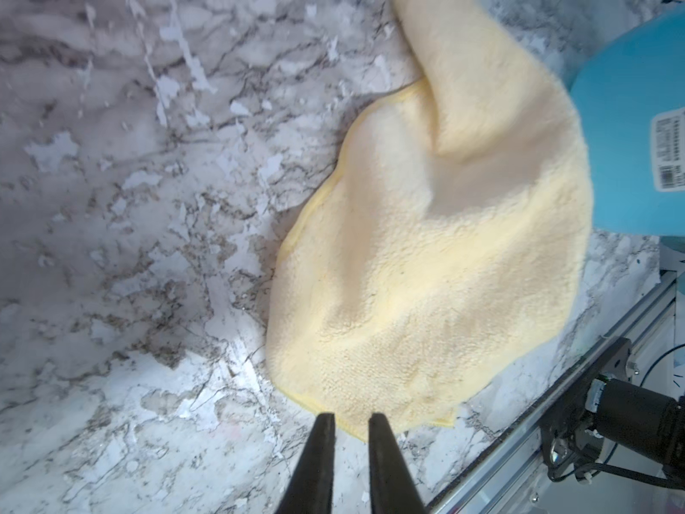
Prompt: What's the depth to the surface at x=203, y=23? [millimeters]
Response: about 134 millimeters

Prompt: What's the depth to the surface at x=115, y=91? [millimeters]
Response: about 121 millimeters

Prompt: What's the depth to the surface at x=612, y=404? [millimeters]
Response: about 291 millimeters

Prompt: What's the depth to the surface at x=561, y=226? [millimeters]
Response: about 149 millimeters

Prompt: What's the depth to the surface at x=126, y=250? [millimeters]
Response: about 126 millimeters

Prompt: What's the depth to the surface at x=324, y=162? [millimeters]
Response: about 165 millimeters

